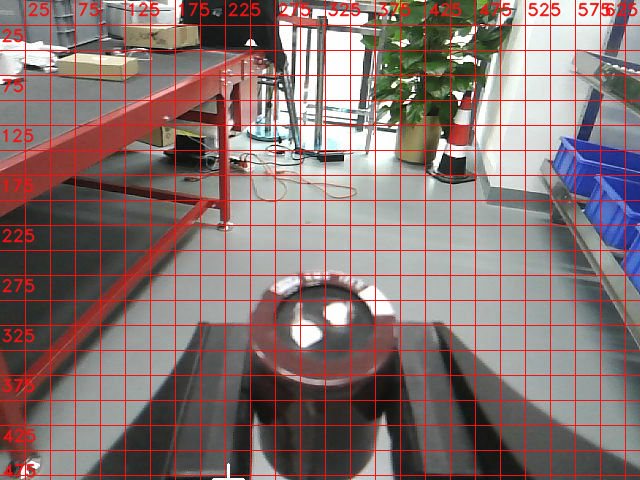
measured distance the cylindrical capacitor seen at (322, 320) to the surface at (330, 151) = 3.10 meters
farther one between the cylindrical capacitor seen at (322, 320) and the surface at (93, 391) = the surface at (93, 391)
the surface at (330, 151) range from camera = 3.16 meters
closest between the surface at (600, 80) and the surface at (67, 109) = the surface at (67, 109)
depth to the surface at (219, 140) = 2.10 meters
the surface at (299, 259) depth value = 2.14 meters
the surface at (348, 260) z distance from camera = 2.15 meters
